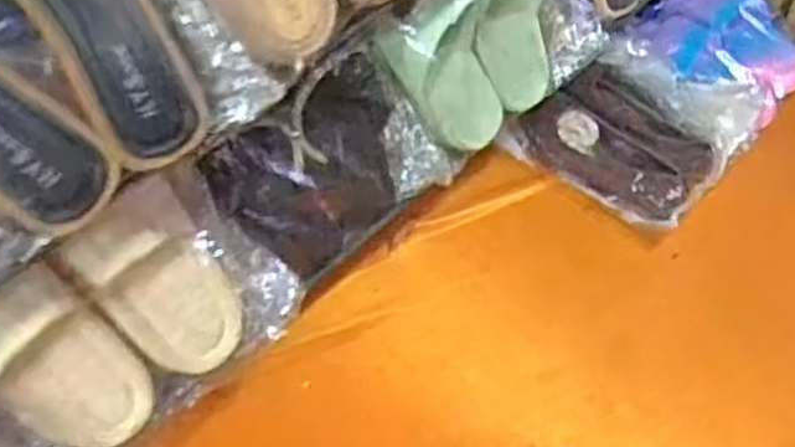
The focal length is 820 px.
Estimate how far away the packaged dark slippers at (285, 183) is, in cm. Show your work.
Edges: (216, 208), (385, 92)
Actual span ~ 18.7 cm
Span in pixels = sqrt((385 - 216)**2 + (208 - 92)**2) = 205 px
Distance from the camera = focal length * actual span / span in pixels = 820 * 18.7 / 205 = 74.8 cm
